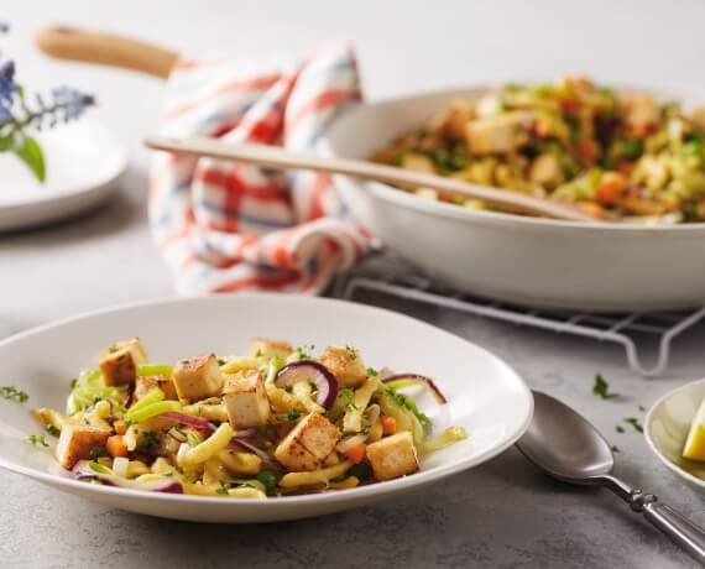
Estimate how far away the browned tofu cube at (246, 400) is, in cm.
88.3
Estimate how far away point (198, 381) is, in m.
0.908
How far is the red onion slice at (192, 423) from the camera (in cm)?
89.3
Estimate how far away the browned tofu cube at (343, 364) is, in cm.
92.4
